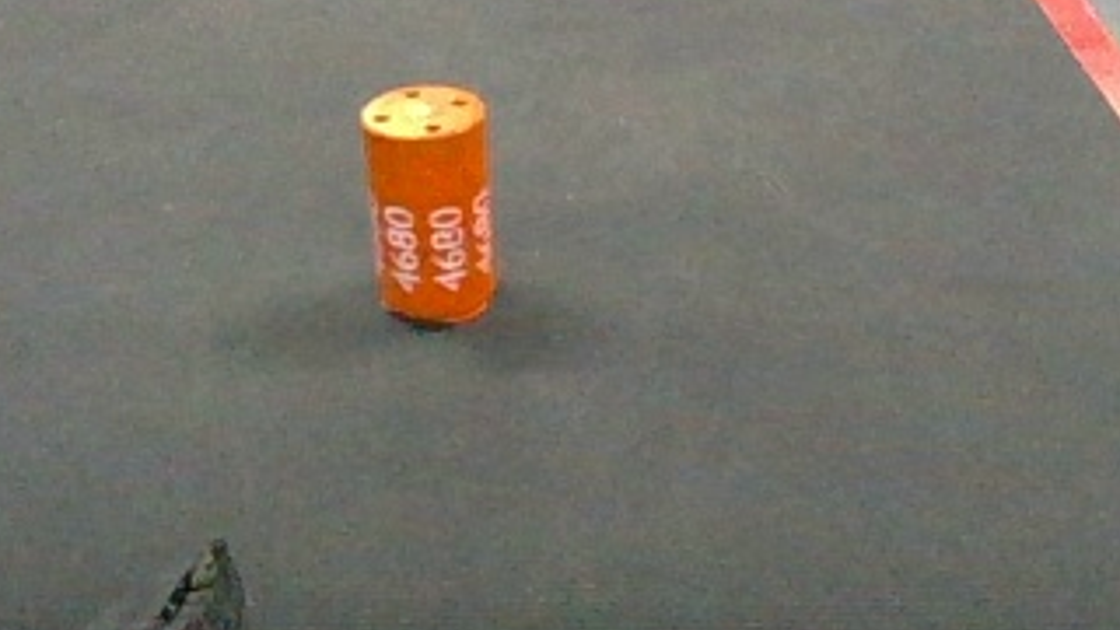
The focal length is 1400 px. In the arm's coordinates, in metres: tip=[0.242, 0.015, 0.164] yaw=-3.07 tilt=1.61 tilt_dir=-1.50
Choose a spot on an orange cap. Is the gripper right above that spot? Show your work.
Orange cap: pixel (425, 131)
Where the gripper would land: below the picture
Error right in the picture ≈ -0.094 m
Error up in the picture ≈ 0.381 m
Picture right, in the arm's axes = (cos(yaw), sin(yaw)) = (cos(-3.07), sin(-3.07)) = (-0.997, -0.072)
Picture up, in the arm's axes = (-sin(yaw), cos(yaw)) = (0.072, -0.997)
Move = error right × picture right + error up × picture up = -0.094 × (-0.997, -0.072) + 0.381 × (0.072, -0.997) = (0.121, -0.373) m
New position = tip + move = (0.242, 0.015) + (0.121, -0.373) = (0.363, -0.358) m
Length of the move = √(0.121² + (-0.373)²) = 0.392 m
Lined up (within 0.02 m)? 0.392 ≥ 0.02, so no
